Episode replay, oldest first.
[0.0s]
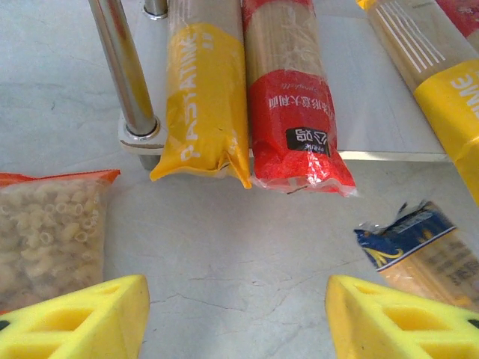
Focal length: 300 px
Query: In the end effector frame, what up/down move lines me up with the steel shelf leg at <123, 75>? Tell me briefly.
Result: Looks like 5.1 cm up.
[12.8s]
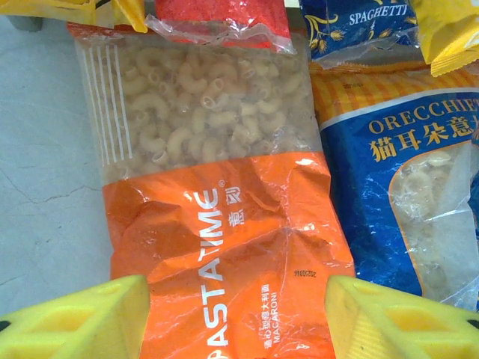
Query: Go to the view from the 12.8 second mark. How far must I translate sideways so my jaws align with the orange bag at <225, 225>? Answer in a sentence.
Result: My estimate is 0.7 cm to the left.
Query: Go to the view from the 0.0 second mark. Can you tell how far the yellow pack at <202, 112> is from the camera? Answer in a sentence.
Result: That's 21.1 cm.
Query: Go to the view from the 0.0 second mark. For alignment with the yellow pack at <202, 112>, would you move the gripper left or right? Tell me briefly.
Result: My answer: left.
